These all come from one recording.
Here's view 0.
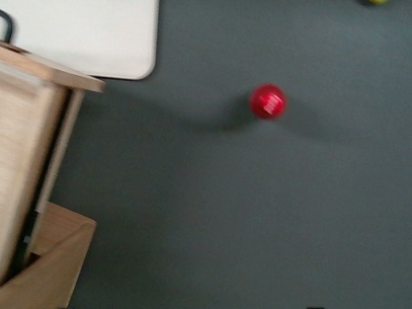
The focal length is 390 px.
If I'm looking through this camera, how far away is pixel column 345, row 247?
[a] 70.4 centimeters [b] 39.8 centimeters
[a] 70.4 centimeters
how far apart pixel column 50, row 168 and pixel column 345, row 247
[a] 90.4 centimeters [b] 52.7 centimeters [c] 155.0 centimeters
[b] 52.7 centimeters
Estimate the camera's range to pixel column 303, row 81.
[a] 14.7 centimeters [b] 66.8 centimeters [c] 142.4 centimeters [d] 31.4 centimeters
[b] 66.8 centimeters
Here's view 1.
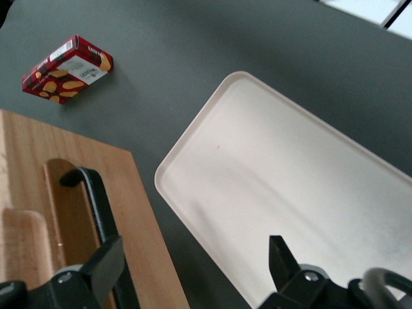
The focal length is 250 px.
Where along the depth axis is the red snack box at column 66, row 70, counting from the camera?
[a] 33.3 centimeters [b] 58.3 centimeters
[b] 58.3 centimeters
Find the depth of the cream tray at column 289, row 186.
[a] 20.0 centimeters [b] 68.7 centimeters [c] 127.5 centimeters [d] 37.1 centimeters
[d] 37.1 centimeters
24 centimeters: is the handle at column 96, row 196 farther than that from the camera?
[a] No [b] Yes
[a] No
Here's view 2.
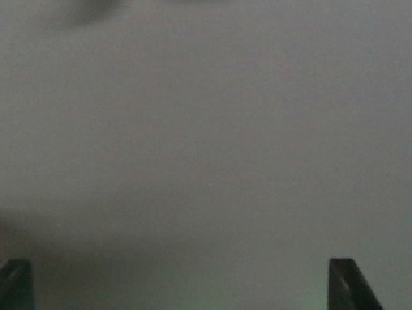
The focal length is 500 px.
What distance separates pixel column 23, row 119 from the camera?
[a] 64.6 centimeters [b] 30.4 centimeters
[a] 64.6 centimeters
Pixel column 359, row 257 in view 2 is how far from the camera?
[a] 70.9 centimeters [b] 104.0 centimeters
[a] 70.9 centimeters
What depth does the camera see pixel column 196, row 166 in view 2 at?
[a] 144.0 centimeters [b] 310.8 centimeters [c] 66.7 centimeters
[c] 66.7 centimeters
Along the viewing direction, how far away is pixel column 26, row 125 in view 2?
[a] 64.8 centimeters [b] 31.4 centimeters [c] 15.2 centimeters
[a] 64.8 centimeters
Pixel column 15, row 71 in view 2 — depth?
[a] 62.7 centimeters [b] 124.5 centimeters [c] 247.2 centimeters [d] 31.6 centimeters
[a] 62.7 centimeters
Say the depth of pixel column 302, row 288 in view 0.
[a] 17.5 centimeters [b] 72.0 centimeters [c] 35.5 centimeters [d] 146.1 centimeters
[b] 72.0 centimeters
